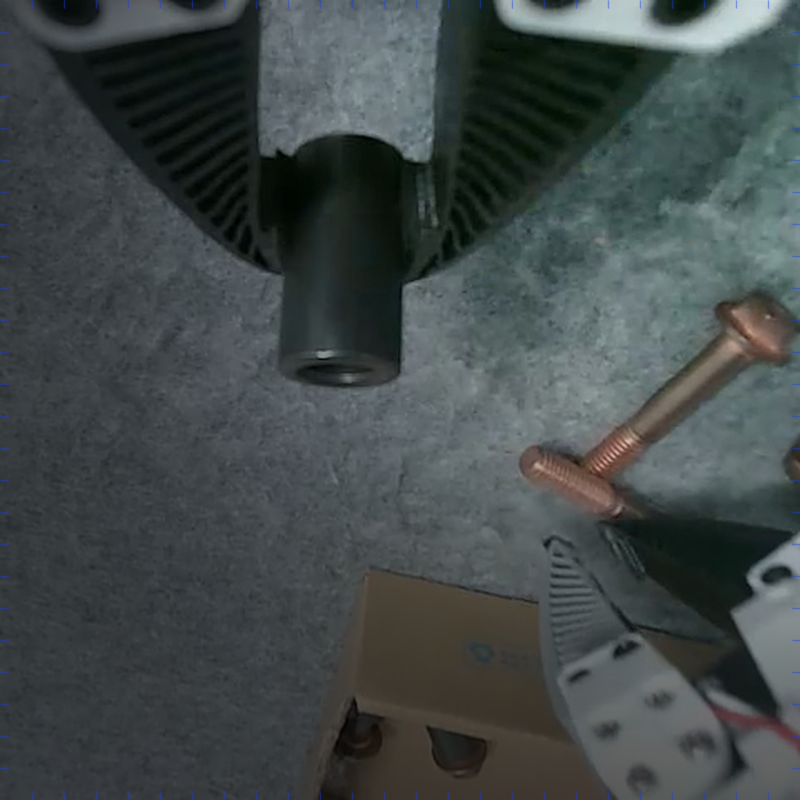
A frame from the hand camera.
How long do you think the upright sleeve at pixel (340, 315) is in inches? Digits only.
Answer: 1.6
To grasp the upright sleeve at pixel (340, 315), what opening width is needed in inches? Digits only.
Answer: 0.7
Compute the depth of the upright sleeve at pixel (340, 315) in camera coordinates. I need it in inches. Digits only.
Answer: 4.3
